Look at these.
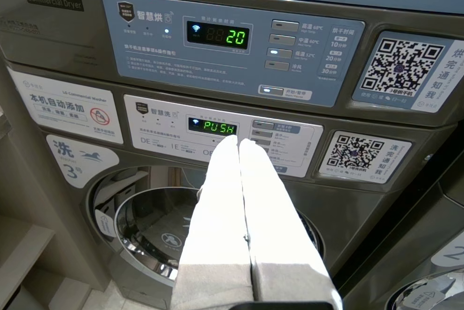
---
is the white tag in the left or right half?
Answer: right
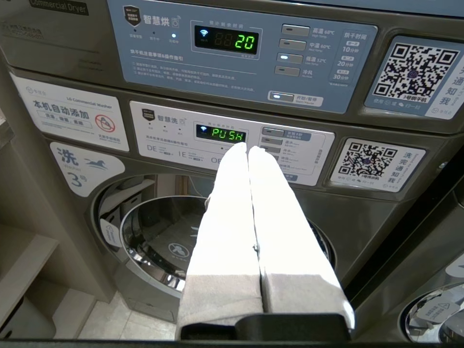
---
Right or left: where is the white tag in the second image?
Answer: right
